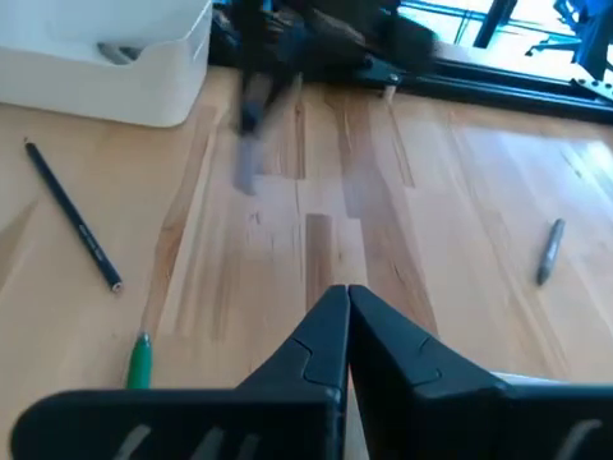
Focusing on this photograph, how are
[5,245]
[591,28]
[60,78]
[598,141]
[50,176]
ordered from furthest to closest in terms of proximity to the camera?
[591,28] > [598,141] > [60,78] > [50,176] > [5,245]

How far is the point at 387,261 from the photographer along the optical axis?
12.10 inches

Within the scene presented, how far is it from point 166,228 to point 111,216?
40 millimetres

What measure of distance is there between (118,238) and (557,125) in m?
0.506

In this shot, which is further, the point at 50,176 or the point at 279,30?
the point at 50,176

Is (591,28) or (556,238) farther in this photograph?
(591,28)

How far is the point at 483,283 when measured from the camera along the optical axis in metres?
0.307

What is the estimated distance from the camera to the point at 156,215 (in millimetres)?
302

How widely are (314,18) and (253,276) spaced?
0.536ft

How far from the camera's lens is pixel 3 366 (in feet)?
0.703

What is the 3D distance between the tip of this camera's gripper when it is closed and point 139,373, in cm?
15.6

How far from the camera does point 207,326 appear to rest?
249 millimetres

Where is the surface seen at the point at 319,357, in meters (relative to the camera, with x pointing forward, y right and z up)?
(0.067, 0.002, -0.021)

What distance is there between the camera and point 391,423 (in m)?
0.067

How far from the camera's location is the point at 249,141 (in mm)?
380

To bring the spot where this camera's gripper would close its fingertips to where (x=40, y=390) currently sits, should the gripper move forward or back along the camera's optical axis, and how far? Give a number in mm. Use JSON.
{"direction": "forward", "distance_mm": 100}

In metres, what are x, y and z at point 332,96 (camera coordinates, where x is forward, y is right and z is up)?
(0.463, 0.030, 0.149)

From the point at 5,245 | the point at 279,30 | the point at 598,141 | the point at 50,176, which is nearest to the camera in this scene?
the point at 279,30

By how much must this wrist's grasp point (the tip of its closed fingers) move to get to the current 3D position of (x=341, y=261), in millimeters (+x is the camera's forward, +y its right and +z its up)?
(191, 14, -4)

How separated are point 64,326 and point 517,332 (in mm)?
286

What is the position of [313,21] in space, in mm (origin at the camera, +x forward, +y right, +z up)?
(240, 4, 121)

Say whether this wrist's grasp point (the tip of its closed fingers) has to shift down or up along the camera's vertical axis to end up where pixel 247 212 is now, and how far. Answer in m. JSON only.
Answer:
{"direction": "up", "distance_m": 0.032}

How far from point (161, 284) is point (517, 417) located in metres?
0.254

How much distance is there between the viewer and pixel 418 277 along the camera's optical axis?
0.989 feet

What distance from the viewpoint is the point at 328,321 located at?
8.1 cm

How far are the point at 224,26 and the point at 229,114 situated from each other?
0.128 m
